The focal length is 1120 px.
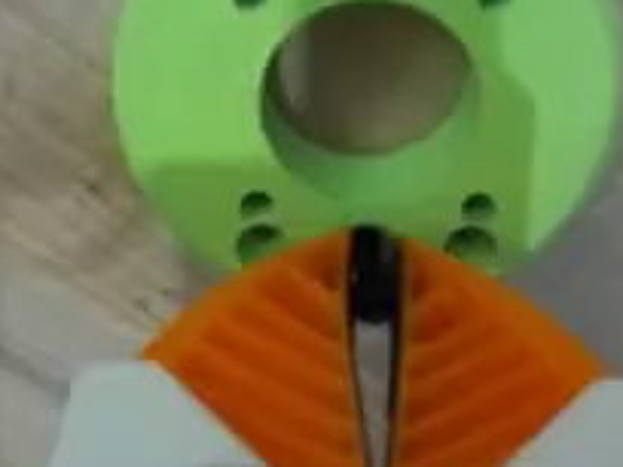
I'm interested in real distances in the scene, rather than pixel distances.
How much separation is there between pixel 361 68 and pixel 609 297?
0.245ft

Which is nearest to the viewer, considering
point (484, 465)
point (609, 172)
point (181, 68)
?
point (484, 465)

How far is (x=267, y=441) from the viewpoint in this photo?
0.16m

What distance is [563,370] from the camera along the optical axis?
16.4 cm

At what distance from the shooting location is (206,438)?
15.4 centimetres

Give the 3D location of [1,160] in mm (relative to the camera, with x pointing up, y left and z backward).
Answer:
(14, 60, -221)

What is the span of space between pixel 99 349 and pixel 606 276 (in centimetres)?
10.9

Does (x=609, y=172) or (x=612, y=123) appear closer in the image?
(x=612, y=123)

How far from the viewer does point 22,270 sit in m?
0.23

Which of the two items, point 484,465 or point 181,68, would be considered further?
point 181,68

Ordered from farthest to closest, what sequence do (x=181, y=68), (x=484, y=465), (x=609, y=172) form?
1. (x=609, y=172)
2. (x=181, y=68)
3. (x=484, y=465)

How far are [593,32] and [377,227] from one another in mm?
53

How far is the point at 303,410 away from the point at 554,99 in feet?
0.23

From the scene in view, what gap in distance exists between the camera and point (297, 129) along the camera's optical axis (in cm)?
21.0

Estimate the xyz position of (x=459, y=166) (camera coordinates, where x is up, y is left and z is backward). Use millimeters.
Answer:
(12, -26, -196)

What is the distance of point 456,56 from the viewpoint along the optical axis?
7.98 inches

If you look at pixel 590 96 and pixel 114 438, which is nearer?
pixel 114 438

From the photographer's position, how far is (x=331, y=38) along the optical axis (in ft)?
0.67

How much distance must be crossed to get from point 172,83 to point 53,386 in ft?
0.29

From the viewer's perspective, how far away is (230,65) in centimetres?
18.7

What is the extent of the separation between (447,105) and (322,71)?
0.079ft

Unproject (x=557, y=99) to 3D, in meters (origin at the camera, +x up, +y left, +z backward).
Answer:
(0.023, -0.042, -0.190)

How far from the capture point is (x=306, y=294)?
17.8 centimetres
